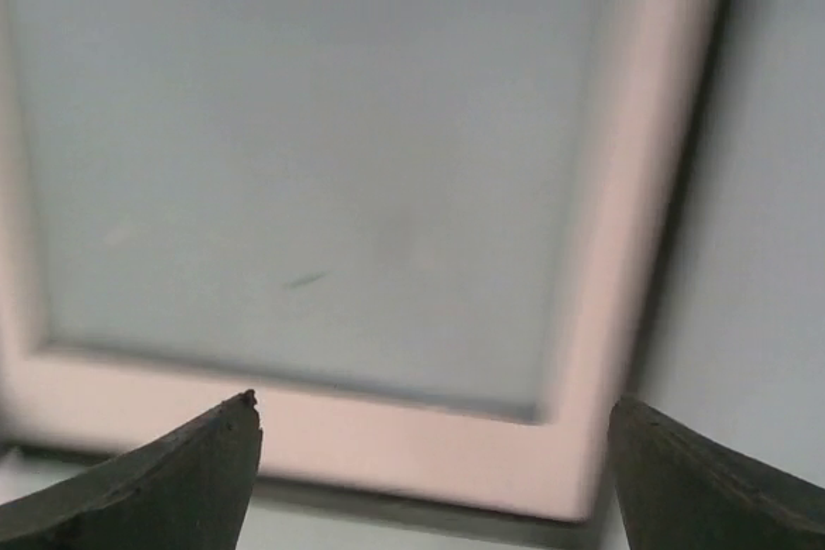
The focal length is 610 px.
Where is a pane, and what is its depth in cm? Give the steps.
Position in the image: (303, 155)
Edge pixels: (35, 208), (570, 208)
Size in pixels = 570 - 35 = 535 px
Physical size ≈ 24.1 cm
Distance from the camera = focal length * physical size / size in pixels = 610 * 24.1 / 535 = 27.5 cm
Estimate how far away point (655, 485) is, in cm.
11.7
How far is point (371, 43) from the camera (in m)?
0.24
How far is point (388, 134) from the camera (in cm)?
25.0
